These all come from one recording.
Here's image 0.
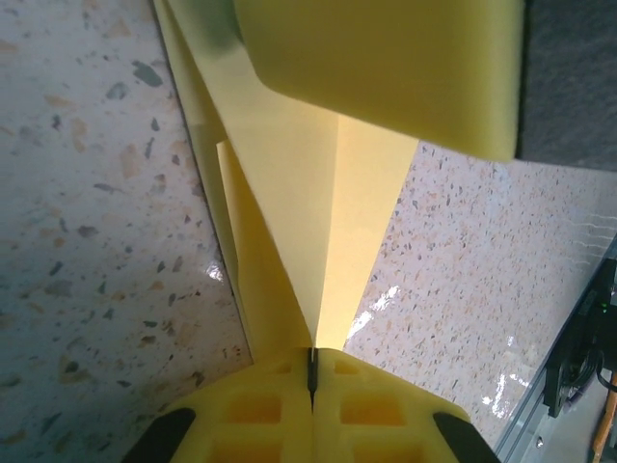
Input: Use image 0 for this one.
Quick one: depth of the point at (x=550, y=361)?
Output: 12.3 inches
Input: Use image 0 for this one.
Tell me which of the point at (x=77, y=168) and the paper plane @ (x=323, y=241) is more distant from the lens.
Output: the paper plane @ (x=323, y=241)
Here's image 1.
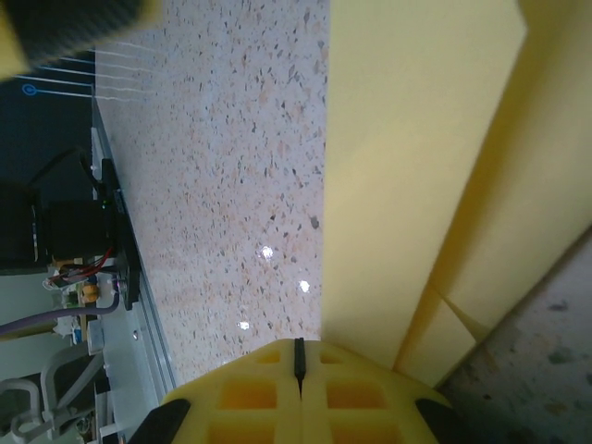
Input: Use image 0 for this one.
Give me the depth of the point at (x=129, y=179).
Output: 2.5 inches
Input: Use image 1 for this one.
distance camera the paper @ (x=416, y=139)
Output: 2.4 inches
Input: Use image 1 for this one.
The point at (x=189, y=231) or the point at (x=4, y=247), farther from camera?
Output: the point at (x=4, y=247)
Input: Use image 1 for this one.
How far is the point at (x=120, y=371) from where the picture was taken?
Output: 20.9 inches
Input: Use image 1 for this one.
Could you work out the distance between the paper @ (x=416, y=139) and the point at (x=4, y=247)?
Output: 15.0 inches
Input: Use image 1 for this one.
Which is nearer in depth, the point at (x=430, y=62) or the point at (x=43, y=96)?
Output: the point at (x=430, y=62)
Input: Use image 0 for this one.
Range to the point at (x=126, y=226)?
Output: 2.6 inches
